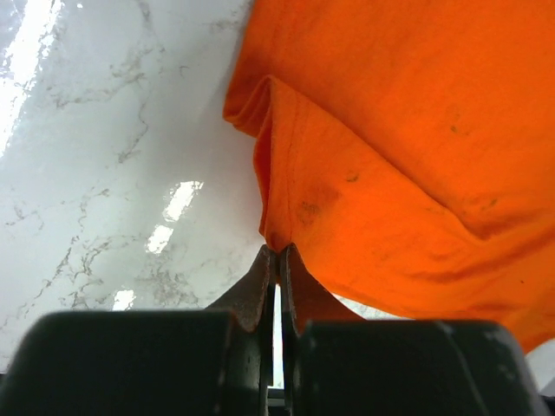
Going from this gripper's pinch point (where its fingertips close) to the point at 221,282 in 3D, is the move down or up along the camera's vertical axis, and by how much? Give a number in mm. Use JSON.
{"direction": "down", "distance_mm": 26}

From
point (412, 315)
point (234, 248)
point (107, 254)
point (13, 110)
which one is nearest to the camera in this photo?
point (13, 110)

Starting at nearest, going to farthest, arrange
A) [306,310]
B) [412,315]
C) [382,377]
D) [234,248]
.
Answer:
[382,377], [306,310], [234,248], [412,315]

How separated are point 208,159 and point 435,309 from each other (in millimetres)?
264

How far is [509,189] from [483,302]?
14.0 centimetres

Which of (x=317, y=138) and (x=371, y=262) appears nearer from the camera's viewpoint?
(x=317, y=138)

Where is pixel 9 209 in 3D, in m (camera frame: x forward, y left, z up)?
(0.144, 0.117, 0.000)

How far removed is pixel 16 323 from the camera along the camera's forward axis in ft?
0.56

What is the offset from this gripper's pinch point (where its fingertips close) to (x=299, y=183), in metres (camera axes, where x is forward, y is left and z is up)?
(0.043, -0.011, 0.033)

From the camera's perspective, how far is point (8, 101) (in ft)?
0.42

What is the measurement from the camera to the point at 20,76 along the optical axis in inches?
4.92

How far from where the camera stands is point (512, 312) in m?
0.38

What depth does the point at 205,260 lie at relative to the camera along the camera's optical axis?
197mm

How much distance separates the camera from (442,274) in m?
0.29

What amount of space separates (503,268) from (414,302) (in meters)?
0.10

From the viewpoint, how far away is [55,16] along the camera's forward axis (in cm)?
12.1

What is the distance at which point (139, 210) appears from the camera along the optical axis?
0.547 feet

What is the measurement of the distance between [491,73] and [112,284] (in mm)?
256

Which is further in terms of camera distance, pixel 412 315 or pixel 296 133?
pixel 412 315

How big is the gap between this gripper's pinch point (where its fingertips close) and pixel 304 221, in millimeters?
60

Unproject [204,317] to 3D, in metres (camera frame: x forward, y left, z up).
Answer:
(0.034, 0.008, -0.011)

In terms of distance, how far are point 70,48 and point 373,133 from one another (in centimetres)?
15.2

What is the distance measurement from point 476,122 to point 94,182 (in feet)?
0.76

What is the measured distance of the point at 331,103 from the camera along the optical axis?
7.10 inches

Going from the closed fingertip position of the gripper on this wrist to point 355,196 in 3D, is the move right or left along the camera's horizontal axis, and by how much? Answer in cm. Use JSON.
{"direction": "right", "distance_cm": 4.6}

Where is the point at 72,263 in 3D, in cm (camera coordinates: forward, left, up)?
(16.7, 10.4, -2.7)
